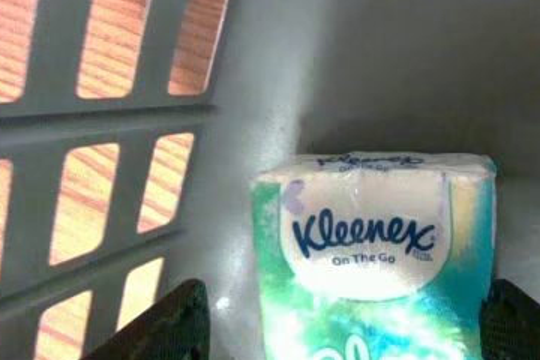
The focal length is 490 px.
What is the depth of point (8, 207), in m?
0.08
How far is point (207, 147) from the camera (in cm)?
13.2
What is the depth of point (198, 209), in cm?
13.8
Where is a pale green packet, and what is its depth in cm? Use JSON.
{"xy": [375, 225], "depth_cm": 9.3}
